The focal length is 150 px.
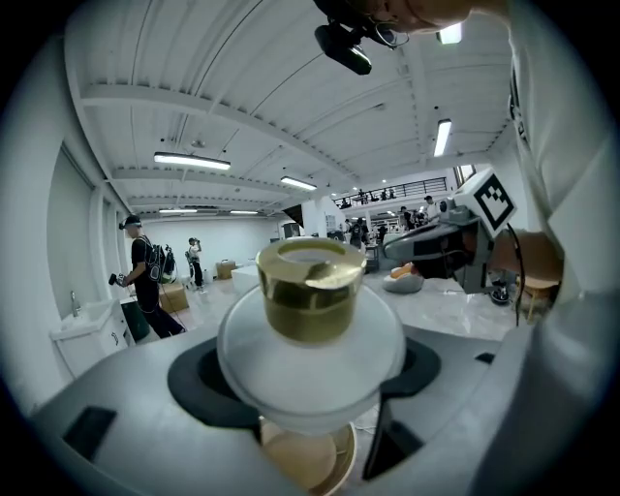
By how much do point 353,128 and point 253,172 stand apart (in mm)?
2500

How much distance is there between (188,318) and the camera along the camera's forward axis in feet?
7.449

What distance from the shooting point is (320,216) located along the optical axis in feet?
18.114

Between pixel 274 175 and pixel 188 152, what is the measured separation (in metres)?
2.200

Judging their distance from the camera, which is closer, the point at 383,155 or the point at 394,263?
the point at 383,155

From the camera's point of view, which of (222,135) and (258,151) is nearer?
(222,135)

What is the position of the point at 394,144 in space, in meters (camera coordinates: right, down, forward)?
(1.812, -2.225, 2.518)

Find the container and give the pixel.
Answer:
[311,333]

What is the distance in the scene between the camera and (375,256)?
14.745 feet

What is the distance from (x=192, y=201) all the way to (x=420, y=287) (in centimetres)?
664.9

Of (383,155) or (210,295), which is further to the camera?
(210,295)

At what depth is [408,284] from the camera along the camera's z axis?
95.30 inches

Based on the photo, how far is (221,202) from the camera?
4.674 metres

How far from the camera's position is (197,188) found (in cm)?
333.7

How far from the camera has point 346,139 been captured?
2362mm

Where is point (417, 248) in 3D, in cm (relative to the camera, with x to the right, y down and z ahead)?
(15.1, 0.1, 18.1)

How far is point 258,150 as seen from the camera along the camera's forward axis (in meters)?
2.391

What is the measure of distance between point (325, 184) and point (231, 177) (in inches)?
117.93
